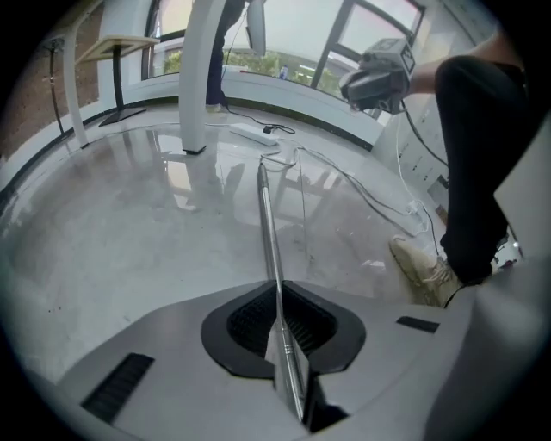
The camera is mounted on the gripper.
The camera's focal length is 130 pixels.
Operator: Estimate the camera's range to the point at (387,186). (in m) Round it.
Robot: About 0.56 metres from the camera.
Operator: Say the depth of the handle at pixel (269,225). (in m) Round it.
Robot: I'd say 0.20 metres.
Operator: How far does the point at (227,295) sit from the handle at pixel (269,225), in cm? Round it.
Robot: Just about 12 centimetres.
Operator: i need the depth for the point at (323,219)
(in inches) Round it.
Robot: The point at (323,219) sits about 10 inches away.
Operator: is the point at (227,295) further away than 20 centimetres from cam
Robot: No.
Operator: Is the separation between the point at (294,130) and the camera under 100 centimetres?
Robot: Yes.
